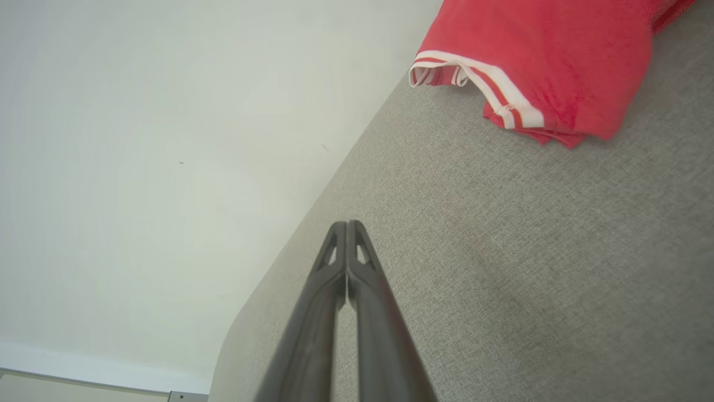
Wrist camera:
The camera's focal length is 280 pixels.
closest to lens, the point at (63, 163) or the point at (500, 226)	the point at (500, 226)
the point at (281, 215) camera distance	65.4 cm
the point at (240, 236) vs the point at (455, 195) nearer camera	the point at (455, 195)
the point at (216, 87) farther than the point at (588, 371) by	37.6 cm
the point at (500, 226) / the point at (240, 236) distance	62.4 cm
